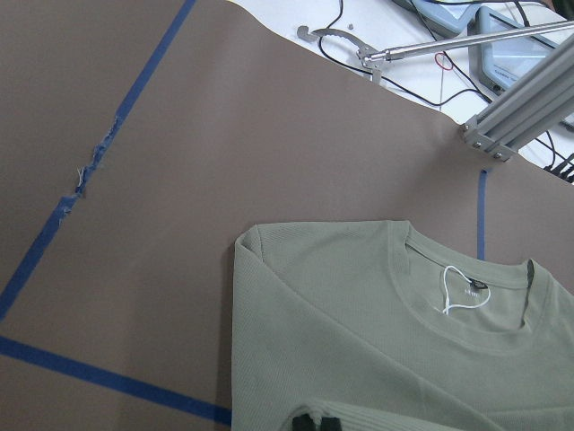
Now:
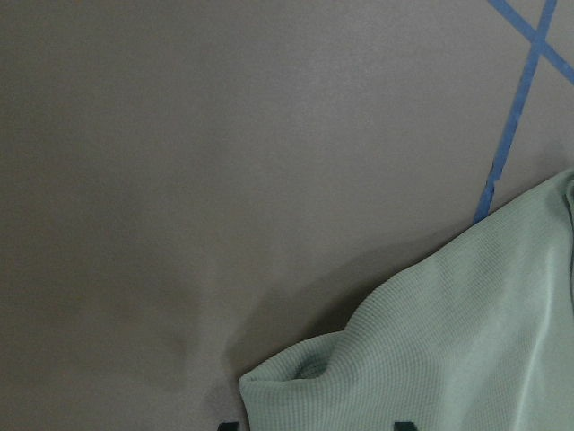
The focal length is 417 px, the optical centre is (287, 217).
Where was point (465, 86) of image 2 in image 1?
out of view
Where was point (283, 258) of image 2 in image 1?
out of view
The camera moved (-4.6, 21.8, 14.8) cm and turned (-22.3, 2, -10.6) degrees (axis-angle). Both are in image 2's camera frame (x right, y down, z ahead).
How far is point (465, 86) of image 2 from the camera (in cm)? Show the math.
Same point in image 1: out of view, so can't triangulate
Estimated depth ≈ 24.3 cm
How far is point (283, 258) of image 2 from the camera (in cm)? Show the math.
Same point in image 1: out of view, so can't triangulate
Estimated depth ≈ 19.4 cm
